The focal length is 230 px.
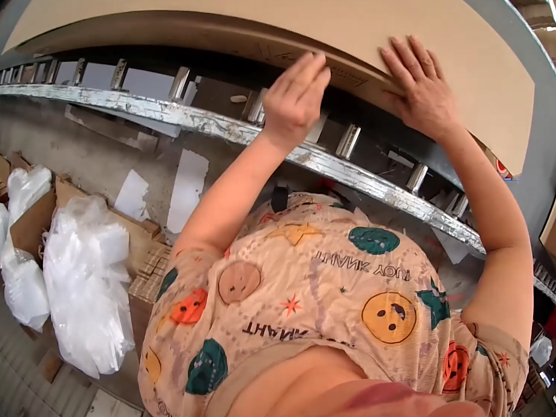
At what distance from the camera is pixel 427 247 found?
4.855 feet

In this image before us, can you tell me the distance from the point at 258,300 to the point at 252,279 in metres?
0.024

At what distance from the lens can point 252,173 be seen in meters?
0.325

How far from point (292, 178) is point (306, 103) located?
39.55 inches

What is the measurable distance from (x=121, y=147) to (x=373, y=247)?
5.174 ft

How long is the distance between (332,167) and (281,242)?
12.24 inches

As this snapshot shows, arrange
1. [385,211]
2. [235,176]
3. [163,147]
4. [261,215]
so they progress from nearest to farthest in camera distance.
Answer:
[235,176] < [261,215] < [163,147] < [385,211]

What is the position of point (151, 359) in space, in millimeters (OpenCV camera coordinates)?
(-111, 127, 143)

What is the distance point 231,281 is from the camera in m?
0.201

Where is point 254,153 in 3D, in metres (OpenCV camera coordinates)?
(-0.033, -0.077, 0.317)

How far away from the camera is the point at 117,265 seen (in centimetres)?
128.1

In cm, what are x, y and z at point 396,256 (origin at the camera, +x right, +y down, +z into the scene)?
(11.3, 4.5, 19.6)

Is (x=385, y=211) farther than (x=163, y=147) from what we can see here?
Yes

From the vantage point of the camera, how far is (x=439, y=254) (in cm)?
150.4

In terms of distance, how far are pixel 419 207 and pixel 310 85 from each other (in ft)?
1.411

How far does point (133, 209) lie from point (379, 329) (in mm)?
1655

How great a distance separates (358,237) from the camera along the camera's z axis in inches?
8.94

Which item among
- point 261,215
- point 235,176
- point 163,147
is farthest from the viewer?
point 163,147

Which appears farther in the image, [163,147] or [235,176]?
[163,147]

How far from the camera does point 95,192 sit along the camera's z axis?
1371 millimetres

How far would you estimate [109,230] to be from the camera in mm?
1200

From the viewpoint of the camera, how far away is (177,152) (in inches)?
48.33
